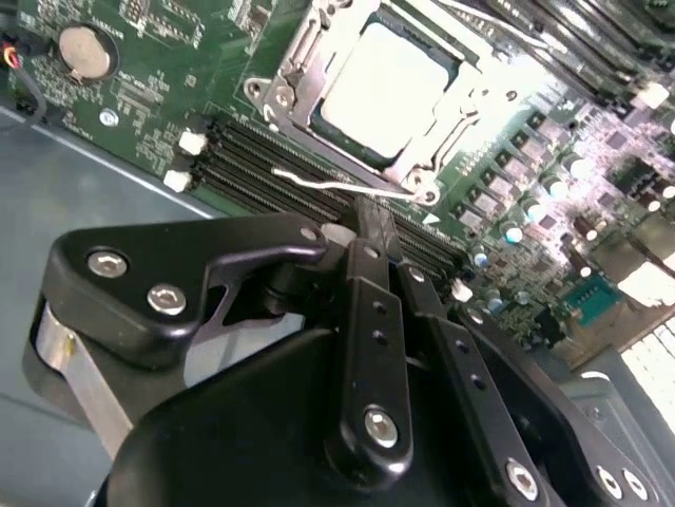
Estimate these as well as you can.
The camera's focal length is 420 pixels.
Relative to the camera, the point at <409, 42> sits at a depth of 16.0 centimeters.
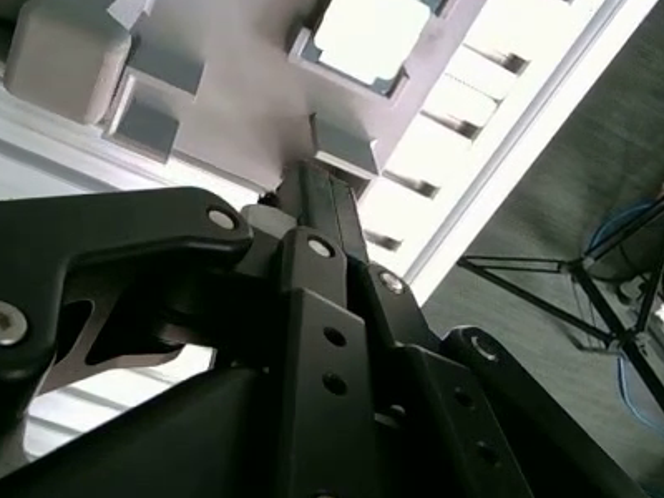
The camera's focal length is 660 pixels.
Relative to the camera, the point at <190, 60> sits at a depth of 31.6 centimeters.
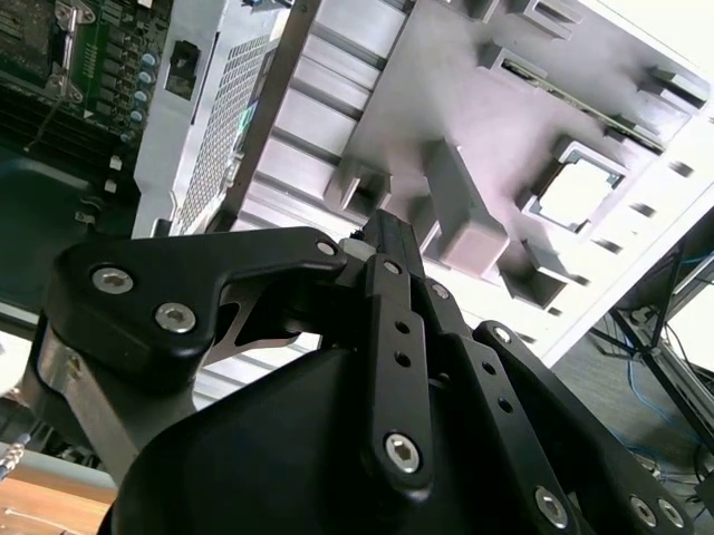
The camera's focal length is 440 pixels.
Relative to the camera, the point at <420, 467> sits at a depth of 6.3 centimeters.
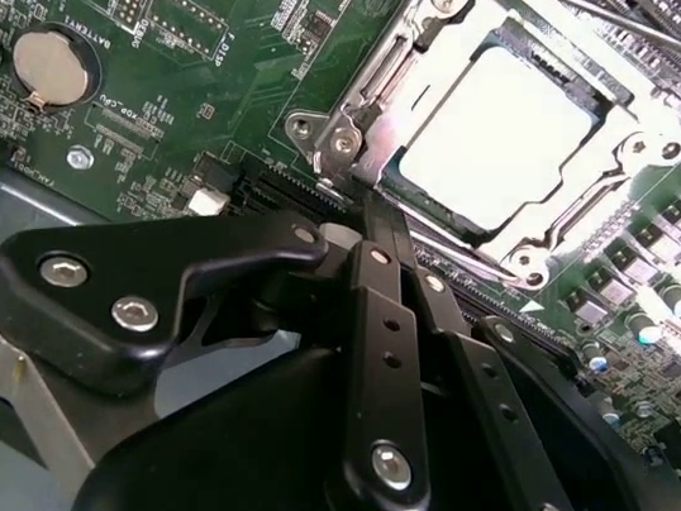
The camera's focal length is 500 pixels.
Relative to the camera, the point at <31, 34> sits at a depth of 13.0 centimeters.
